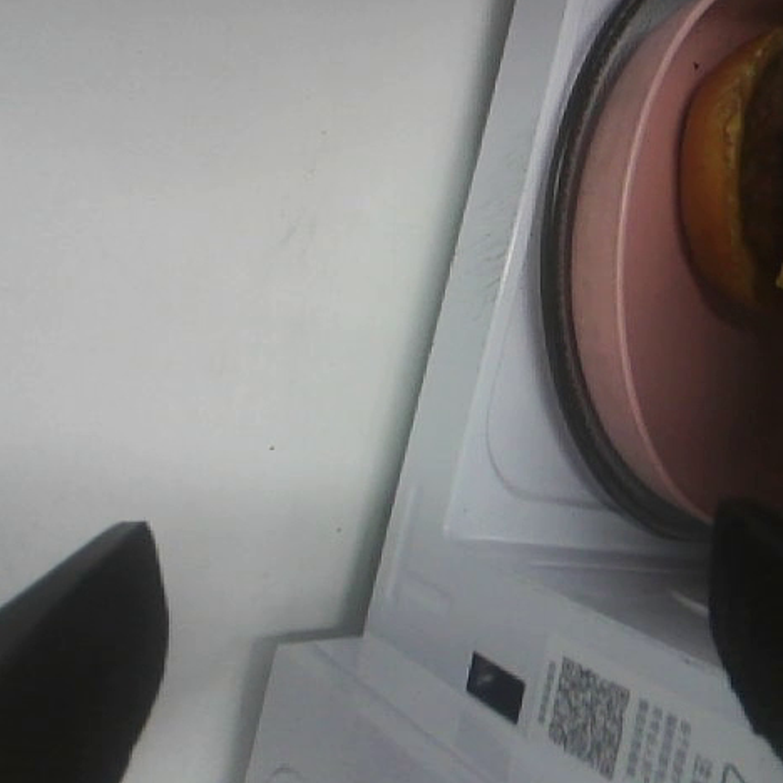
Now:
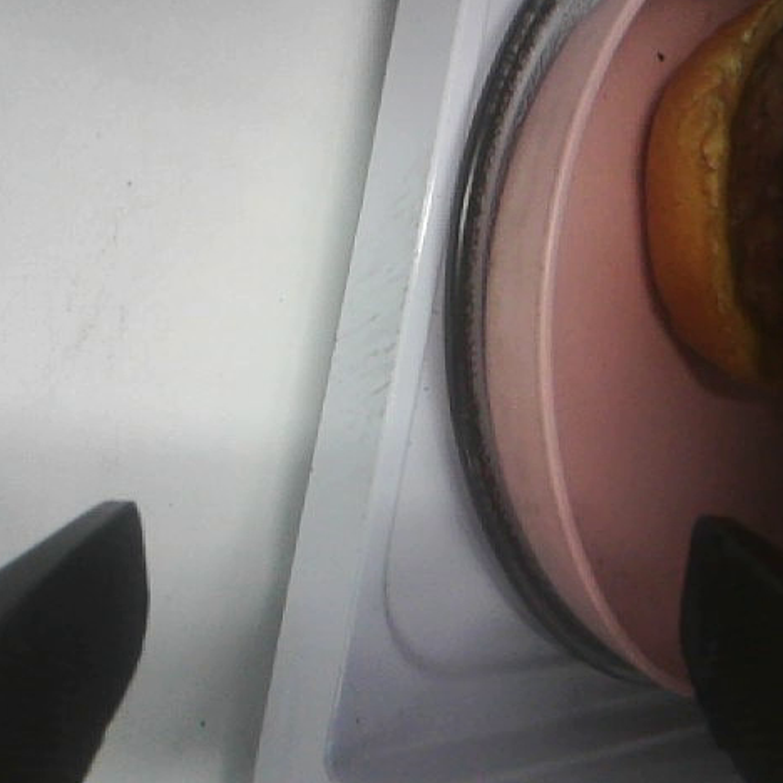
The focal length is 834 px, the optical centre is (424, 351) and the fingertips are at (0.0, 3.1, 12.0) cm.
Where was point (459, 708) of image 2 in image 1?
[530, 522]
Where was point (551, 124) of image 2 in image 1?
[628, 102]
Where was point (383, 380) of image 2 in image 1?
[495, 277]
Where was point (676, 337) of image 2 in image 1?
[696, 270]
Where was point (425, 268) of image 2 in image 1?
[529, 200]
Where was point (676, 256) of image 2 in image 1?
[701, 205]
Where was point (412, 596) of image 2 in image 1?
[506, 434]
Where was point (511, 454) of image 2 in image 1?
[588, 325]
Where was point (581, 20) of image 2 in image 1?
[647, 35]
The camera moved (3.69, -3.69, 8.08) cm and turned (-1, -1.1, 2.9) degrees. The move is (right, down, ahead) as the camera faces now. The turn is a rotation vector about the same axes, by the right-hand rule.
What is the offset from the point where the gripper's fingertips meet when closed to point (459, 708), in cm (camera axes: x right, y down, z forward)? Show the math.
Match in image 1: (530, 522)
Lens distortion: small
With the camera's turn undone = (530, 522) rotated by (1, 1.1, -2.9) degrees = (554, 501)
Shift in y = 501 - 708 = -207 px
Pixels from centre = 501 - 351 = 150 px
Depth = (focal length * move down - pixels from centre * move ahead) / shift = (834 * (-3.69) - 150 * 8.08) / (-207) = (-3077.46 - 1212) / (-207) = -4289.46 / (-207) = 20.7 cm
Right of the camera = (x - centre x) * depth / focal length = (459 - 424) * 20.7 / 834 = 0.9 cm
Down from the camera = (y - centre y) * depth / focal length = (708 - 351) * 20.7 / 834 = 8.9 cm
From the fingertips = (right, down, depth) - fingertips = (0.9, 8.9, 20.7) - (0.0, 3.1, 12.0) = (0.9, 5.8, 8.7) cm
Would closing now pinch that exact spot? no
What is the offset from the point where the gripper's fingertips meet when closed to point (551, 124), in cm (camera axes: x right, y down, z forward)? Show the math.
Match in image 1: (628, 102)
Lens distortion: small
With the camera's turn undone = (628, 102) rotated by (1, 1.1, -2.9) degrees = (633, 74)
Shift in x = 633 - 551 = 82 px
Pixels from centre = 633 - 424 = 209 px
Depth = (focal length * move right - pixels from centre * move ahead) / shift = (834 * 3.69 - 209 * 8.08) / 82 = (3077.46 - 1688.72) / 82 = 1388.74 / 82 = 16.9 cm
Right of the camera = (x - centre x) * depth / focal length = (551 - 424) * 16.9 / 834 = 2.6 cm
Down from the camera = (y - centre y) * depth / focal length = (124 - 351) * 16.9 / 834 = -4.6 cm
From the fingertips = (right, down, depth) - fingertips = (2.6, -4.6, 16.9) - (0.0, 3.1, 12.0) = (2.6, -7.7, 4.9) cm
Would closing now pinch that exact spot? no
